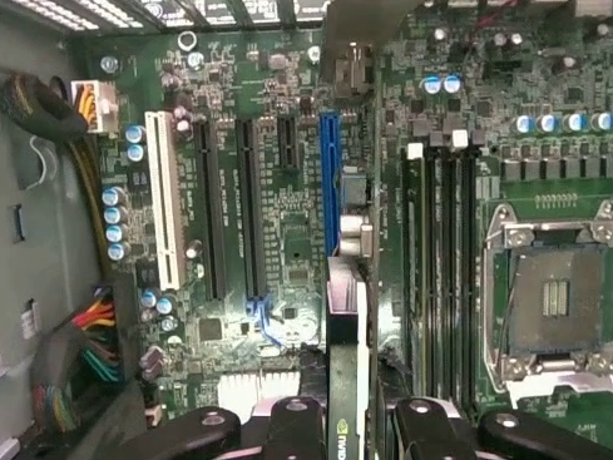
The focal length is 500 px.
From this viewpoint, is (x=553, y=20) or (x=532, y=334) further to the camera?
(x=532, y=334)

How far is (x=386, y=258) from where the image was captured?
254mm

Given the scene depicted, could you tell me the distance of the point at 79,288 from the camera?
0.784 ft

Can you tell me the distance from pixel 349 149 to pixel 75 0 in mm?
132

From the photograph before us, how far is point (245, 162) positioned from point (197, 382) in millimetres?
121

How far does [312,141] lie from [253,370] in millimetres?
124

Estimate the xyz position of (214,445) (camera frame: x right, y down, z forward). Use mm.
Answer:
(-17, 40, 94)

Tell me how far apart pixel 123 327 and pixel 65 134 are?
9.6cm

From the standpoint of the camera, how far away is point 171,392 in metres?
0.269

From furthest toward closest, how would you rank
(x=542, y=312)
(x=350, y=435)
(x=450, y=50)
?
1. (x=542, y=312)
2. (x=450, y=50)
3. (x=350, y=435)

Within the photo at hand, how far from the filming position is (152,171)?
0.236 m

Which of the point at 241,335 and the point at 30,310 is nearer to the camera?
the point at 30,310

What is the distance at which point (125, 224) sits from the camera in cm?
25.1

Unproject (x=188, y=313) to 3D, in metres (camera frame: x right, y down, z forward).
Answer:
(-0.061, 0.043, 0.260)

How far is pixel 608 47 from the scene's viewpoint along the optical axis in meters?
0.236

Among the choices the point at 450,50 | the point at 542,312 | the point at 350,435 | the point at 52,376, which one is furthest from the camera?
the point at 542,312

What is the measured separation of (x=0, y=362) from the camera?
0.599 feet

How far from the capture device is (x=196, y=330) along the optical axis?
262 mm

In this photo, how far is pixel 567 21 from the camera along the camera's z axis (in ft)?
0.764

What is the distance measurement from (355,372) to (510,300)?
0.515 ft

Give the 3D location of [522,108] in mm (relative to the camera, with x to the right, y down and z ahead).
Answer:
(108, -61, 241)

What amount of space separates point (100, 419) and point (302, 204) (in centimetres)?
13.0
